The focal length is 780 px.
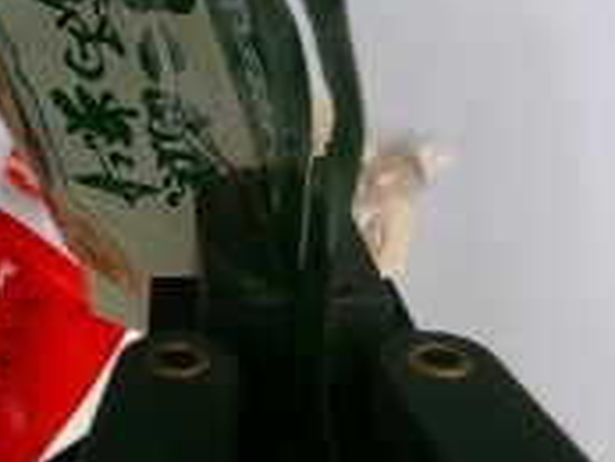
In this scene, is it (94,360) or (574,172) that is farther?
(574,172)

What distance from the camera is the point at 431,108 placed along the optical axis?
355mm

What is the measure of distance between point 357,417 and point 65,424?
0.686 ft

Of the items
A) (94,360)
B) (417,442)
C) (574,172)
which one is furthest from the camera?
(574,172)

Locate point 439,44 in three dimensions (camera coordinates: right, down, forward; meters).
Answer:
(0.059, -0.086, 0.364)

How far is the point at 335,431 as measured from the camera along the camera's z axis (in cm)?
7.6

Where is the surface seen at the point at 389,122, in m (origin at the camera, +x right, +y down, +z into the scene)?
(0.035, -0.048, 0.346)

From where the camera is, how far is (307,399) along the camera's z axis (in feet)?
0.259

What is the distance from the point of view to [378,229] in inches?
12.74

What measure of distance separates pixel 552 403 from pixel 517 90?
14.0 cm

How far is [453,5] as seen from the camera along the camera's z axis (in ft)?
1.219

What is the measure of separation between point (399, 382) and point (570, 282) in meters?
0.312

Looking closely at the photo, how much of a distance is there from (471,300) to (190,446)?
0.294m

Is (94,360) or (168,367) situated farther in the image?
(94,360)

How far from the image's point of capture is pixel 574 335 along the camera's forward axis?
0.357 metres

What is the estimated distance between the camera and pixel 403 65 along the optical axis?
1.164 ft

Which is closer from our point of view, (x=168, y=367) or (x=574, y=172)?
(x=168, y=367)

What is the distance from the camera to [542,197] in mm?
367

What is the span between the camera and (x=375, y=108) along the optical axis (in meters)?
0.345

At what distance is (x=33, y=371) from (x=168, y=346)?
0.203m

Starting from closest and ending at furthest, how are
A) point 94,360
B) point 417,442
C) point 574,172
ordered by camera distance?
point 417,442 < point 94,360 < point 574,172

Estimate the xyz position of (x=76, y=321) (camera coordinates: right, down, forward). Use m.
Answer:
(-0.082, 0.032, 0.269)

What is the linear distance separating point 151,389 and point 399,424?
2.1 centimetres
